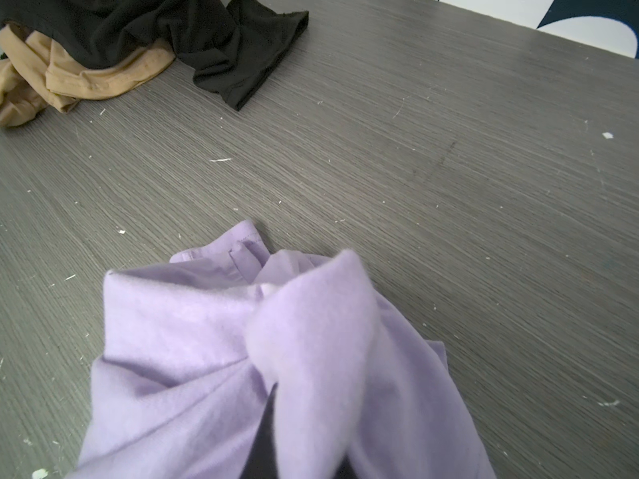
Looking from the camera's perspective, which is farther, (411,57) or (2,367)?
(411,57)

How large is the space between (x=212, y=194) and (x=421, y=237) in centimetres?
19.7

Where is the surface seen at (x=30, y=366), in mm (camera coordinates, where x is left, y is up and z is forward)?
(238, -98, 201)

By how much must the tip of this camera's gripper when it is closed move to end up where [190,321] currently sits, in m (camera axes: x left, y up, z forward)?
(0.042, 0.020, 0.009)

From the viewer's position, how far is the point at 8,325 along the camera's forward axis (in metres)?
0.214

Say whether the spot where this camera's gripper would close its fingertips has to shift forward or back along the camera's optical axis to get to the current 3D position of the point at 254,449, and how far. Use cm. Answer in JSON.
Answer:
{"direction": "back", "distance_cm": 2.9}

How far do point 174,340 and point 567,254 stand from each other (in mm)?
273

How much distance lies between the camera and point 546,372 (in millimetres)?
189

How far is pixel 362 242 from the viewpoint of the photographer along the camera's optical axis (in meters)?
0.231

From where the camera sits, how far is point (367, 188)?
0.252m

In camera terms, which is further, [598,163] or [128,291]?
[598,163]

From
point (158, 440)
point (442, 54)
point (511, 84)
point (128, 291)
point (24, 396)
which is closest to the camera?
point (158, 440)

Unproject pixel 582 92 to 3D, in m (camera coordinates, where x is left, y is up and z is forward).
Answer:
(-0.252, 0.133, 0.284)

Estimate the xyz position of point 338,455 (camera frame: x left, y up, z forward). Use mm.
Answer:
(-4, -46, 61)

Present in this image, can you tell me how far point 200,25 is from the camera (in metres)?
0.308

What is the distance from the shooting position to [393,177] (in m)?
0.255

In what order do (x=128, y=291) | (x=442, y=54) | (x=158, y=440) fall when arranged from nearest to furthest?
(x=158, y=440), (x=128, y=291), (x=442, y=54)

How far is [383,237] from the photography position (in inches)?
9.13

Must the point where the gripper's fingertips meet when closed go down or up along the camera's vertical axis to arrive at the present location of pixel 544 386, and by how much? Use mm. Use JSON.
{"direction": "down", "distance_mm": 38}

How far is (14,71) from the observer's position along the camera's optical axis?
0.942ft

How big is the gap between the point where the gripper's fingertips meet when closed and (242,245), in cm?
14.1

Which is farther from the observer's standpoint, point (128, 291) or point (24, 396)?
point (24, 396)

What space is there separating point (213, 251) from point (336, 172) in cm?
13.3

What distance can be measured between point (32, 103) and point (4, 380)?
310 millimetres

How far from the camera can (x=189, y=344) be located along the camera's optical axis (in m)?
0.103

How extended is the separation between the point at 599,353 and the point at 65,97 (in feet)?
1.849

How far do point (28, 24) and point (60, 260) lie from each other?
0.273 m
